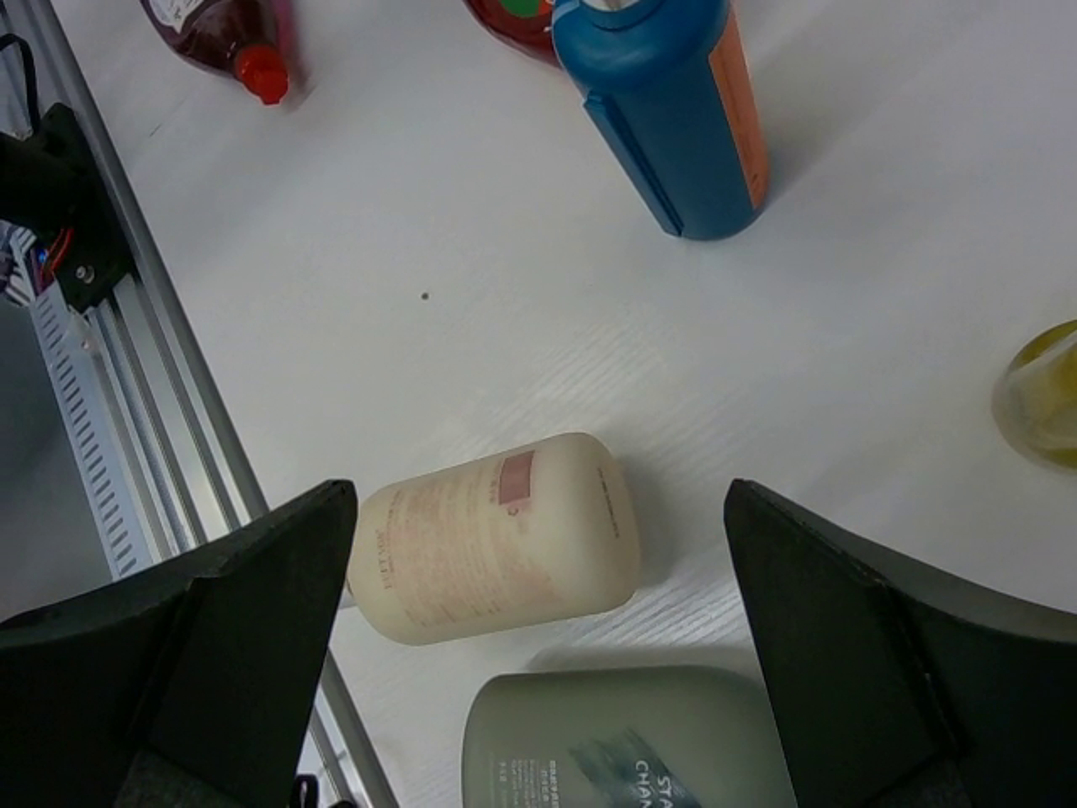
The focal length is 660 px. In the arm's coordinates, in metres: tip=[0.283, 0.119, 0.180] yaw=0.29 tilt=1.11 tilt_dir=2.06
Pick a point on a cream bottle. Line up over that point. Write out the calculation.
Cream bottle: at (522, 537)
Spot straight below the gripper: (684, 518)
Error right in the picture ≈ -0.048 m
Error up in the picture ≈ -0.008 m
Picture right, in the arm's axes = (cos(yaw), sin(yaw)) = (cos(0.29), sin(0.29)) = (0.958, 0.286)
Picture up, in the arm's axes = (-sin(yaw), cos(yaw)) = (-0.286, 0.958)
Move = error right * picture right + error up * picture up = -0.048 * (0.958, 0.286) + (-0.008) * (-0.286, 0.958) = (-0.044, -0.021) m
Goal = tip + move = (0.283, 0.119) + (-0.044, -0.021) = (0.239, 0.098) m
Distance to move = sqrt((-0.044)^2 + (-0.021)^2) = 0.049 m
Lined up before moving (within 0.02 m)? 0.049 >= 0.02, so no
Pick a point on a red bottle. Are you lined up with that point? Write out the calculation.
Red bottle: at (226, 37)
Spot straight below the gripper: (684, 518)
Error right in the picture ≈ -0.274 m
Error up in the picture ≈ 0.317 m
Picture right, in the arm's axes = (cos(yaw), sin(yaw)) = (cos(0.29), sin(0.29)) = (0.958, 0.286)
Picture up, in the arm's axes = (-sin(yaw), cos(yaw)) = (-0.286, 0.958)
Move = error right * picture right + error up * picture up = -0.274 * (0.958, 0.286) + 0.317 * (-0.286, 0.958) = (-0.353, 0.225) m
Goal = tip + move = (0.283, 0.119) + (-0.353, 0.225) = (-0.070, 0.344) m
Distance to move = sqrt((-0.353)^2 + 0.225^2) = 0.419 m
Lined up (within 0.02 m)? 0.419 >= 0.02, so no
